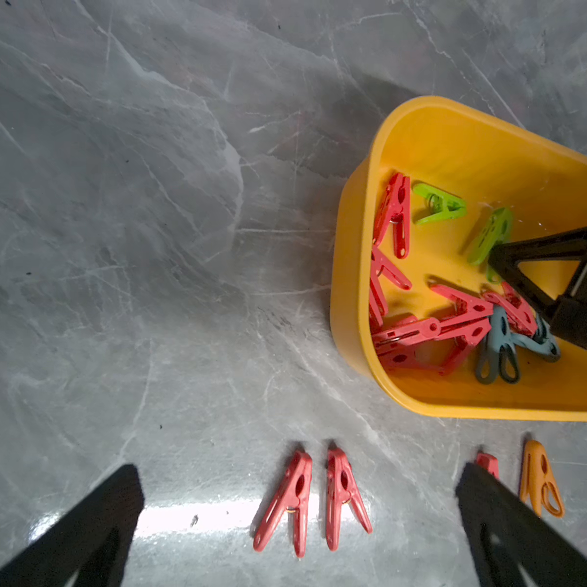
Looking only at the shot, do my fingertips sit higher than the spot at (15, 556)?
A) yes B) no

A

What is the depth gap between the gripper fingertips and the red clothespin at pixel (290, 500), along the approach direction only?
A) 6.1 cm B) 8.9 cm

A

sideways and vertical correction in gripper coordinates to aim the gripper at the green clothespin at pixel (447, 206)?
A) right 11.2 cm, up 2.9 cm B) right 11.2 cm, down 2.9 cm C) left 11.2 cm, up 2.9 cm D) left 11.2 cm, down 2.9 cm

A

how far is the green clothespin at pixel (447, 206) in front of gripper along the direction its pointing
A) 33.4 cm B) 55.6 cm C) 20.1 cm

C

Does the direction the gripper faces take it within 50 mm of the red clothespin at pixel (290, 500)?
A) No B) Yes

A

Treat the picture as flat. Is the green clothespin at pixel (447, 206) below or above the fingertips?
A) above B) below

A

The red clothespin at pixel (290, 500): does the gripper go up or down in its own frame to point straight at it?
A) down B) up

A

